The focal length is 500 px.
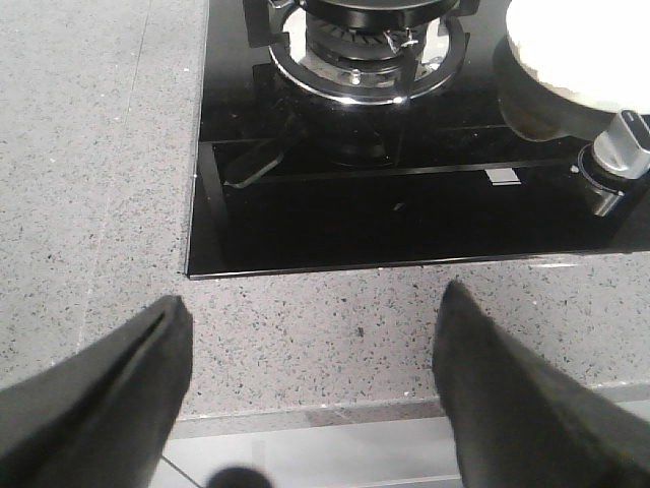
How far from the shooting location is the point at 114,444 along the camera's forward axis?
78 millimetres

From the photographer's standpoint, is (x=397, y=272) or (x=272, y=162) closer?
(x=397, y=272)

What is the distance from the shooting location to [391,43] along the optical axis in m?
0.387

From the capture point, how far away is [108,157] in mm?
385

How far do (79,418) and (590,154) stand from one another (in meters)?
0.394

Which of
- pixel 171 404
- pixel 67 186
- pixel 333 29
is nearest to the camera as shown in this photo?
pixel 171 404

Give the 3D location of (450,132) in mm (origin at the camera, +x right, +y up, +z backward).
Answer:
(100, 71, -401)

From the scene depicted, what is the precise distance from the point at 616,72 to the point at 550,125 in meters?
0.094

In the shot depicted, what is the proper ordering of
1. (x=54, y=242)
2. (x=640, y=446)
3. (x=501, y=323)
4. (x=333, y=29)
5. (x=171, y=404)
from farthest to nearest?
(x=333, y=29) > (x=54, y=242) > (x=501, y=323) > (x=171, y=404) > (x=640, y=446)

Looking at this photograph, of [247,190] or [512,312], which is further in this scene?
[247,190]

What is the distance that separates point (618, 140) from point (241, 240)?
27.6 cm

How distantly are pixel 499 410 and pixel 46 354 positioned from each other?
0.286 metres

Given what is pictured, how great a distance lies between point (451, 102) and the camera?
0.422m

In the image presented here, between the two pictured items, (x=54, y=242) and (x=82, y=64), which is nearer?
(x=54, y=242)

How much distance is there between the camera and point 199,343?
0.977 feet

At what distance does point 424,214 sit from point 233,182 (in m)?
0.141

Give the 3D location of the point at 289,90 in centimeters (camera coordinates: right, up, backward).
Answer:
(-3.1, 11.2, -42.9)

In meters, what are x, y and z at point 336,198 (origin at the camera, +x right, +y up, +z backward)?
(0.008, 0.016, -0.361)

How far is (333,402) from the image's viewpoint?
279mm

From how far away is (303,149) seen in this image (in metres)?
0.388

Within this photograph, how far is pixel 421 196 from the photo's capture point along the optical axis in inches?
14.28

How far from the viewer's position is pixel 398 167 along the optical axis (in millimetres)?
379

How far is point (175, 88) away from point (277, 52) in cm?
9.4
